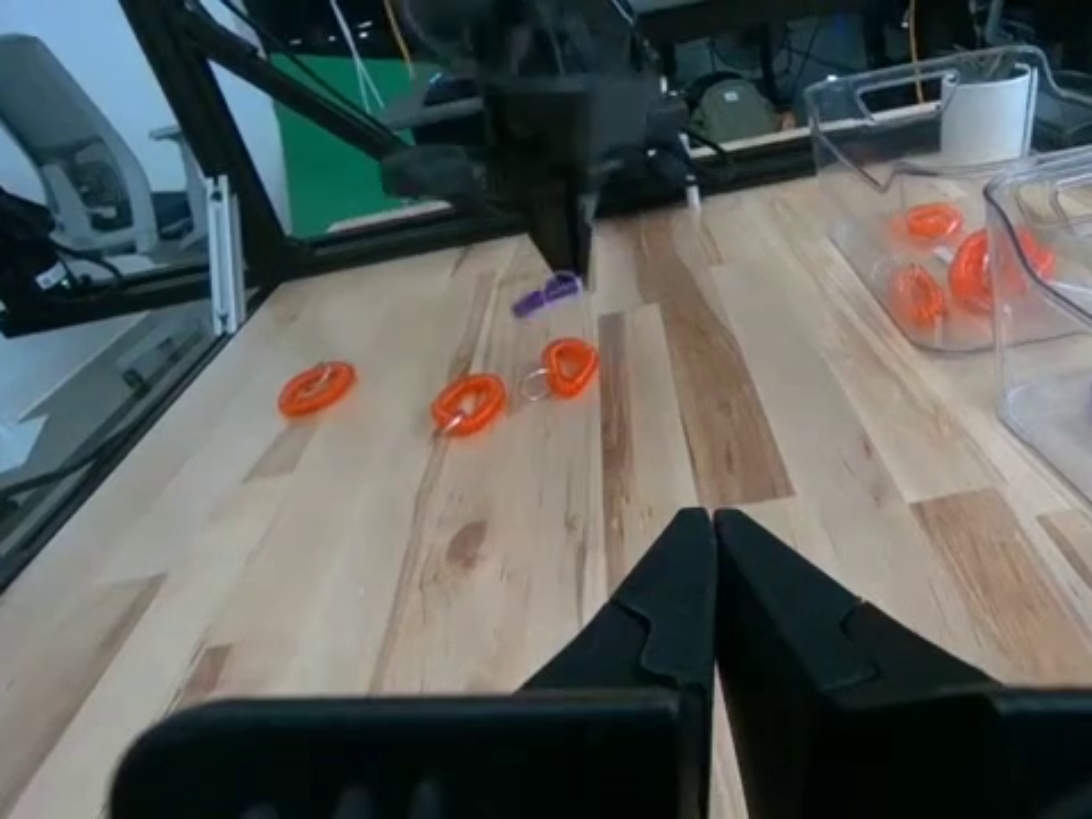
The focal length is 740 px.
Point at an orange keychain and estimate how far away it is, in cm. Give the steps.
Position in the image: (321, 385)
Endpoints: (281, 406), (354, 369)
Span in the image = sqrt((354 - 281)^2 + (406 - 369)^2) = 82 px
Actual span: about 5.4 cm
Depth = focal length * actual span / span in the image = 740 * 5.4 / 82 = 48.7 cm
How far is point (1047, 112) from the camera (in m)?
0.614
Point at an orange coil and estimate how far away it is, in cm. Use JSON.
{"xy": [917, 296], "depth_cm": 44.3}
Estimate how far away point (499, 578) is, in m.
0.327
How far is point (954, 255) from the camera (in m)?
0.446
